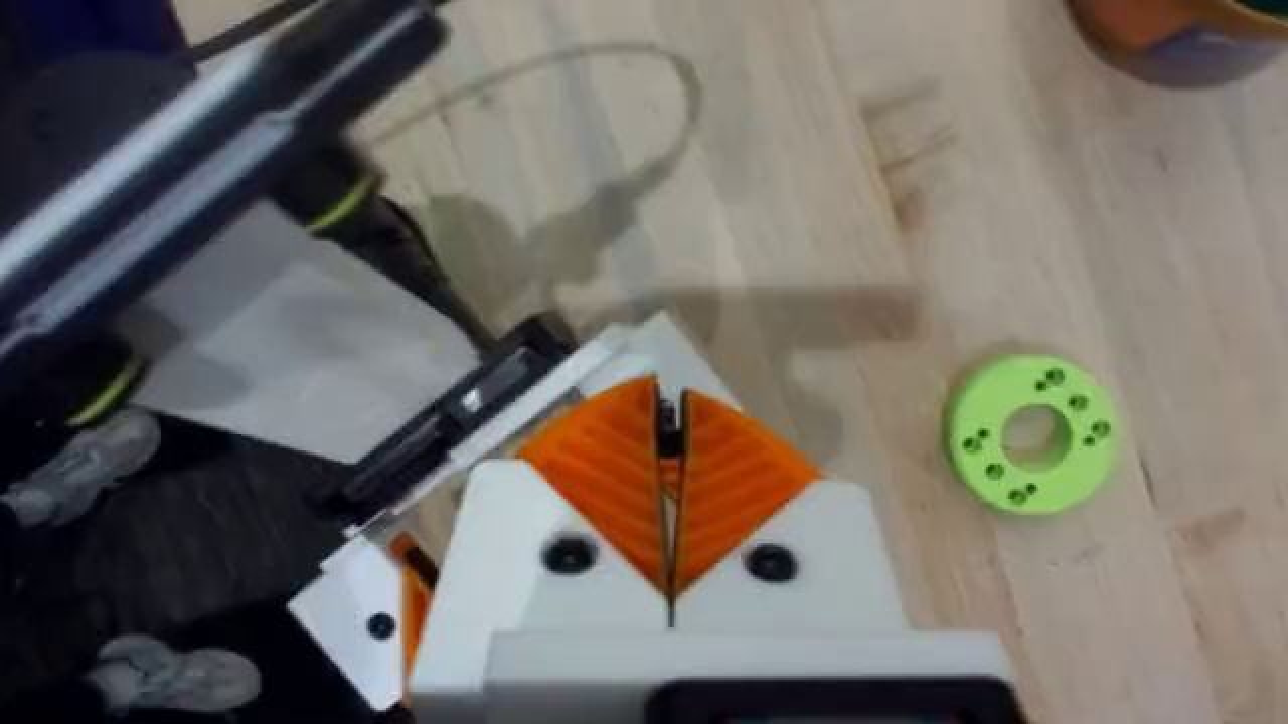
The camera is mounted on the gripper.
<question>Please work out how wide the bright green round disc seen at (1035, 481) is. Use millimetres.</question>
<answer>Around 90 millimetres, I'd say.</answer>
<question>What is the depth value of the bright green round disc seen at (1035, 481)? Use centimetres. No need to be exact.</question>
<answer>The bright green round disc seen at (1035, 481) sits about 40 centimetres away.</answer>
